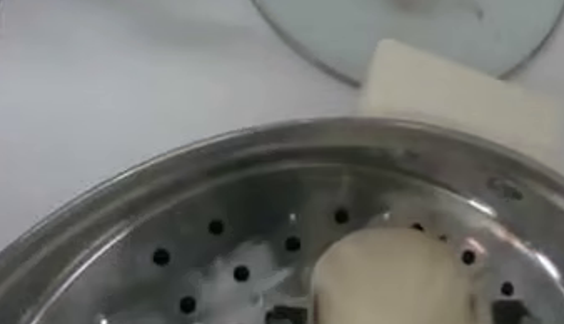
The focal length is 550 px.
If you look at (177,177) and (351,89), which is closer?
(177,177)

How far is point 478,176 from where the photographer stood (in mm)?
241

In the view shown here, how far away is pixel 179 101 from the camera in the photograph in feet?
1.303

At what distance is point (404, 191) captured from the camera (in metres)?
0.251

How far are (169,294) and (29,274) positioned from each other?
5.6cm

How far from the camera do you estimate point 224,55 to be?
0.403m

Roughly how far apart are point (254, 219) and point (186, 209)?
30mm

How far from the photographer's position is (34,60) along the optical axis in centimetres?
39.7

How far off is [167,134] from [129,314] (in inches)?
6.33

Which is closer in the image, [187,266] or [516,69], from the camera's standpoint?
[187,266]

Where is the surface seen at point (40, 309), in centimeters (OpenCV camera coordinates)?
(-10.2, 6.4, 25.3)

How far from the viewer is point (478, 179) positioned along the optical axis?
0.241 metres

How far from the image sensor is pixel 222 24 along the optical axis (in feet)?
1.333

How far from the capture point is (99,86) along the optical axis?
15.61 inches

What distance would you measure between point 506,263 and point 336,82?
20.2 cm

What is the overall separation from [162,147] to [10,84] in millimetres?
104

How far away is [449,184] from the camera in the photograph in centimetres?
24.8

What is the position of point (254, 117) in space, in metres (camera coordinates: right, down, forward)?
(-0.018, -0.031, 0.398)

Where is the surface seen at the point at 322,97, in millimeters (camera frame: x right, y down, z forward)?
(31, -46, 402)

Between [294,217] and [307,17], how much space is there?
0.654 ft

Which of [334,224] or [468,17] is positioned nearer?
[334,224]
